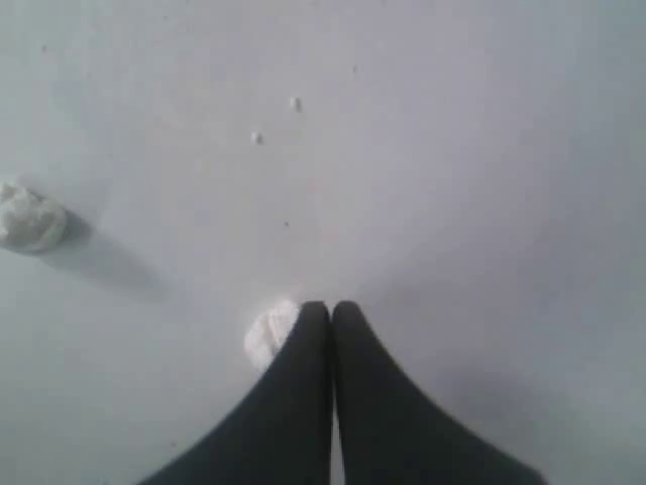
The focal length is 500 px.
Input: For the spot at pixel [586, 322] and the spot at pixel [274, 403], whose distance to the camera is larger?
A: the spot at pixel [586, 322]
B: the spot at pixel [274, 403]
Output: A
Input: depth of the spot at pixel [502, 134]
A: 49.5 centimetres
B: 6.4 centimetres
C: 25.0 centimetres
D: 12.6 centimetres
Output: D
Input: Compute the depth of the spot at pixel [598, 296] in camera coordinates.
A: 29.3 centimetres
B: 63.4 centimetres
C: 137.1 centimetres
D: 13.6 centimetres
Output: D
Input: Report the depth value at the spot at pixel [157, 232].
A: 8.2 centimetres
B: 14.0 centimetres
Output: B
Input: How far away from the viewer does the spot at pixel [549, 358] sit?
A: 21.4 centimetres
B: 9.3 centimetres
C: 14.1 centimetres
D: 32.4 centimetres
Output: C
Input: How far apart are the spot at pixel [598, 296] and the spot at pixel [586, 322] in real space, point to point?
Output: 0.8 centimetres
